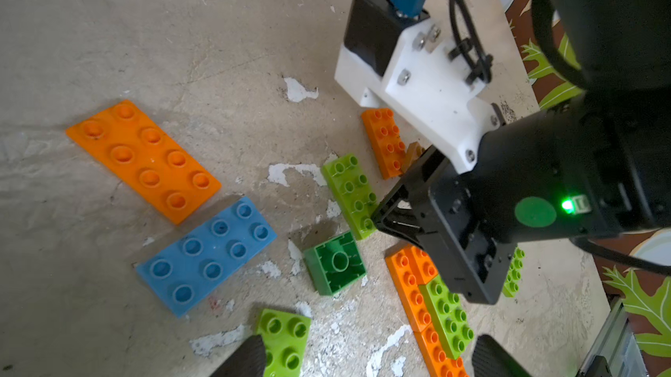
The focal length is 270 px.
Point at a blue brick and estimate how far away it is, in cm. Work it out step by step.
Position in the image: (208, 255)
Edge pixels: (190, 232), (226, 278)
Apparent span = sqrt((226 - 190)^2 + (278 - 232)^2) = 58 px
Real span: about 3.0 cm
Depth = focal length * real span / apparent span = 270 * 3.0 / 58 = 14.0 cm
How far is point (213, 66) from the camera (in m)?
0.186
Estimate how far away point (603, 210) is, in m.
0.097
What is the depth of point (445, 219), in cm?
11.4
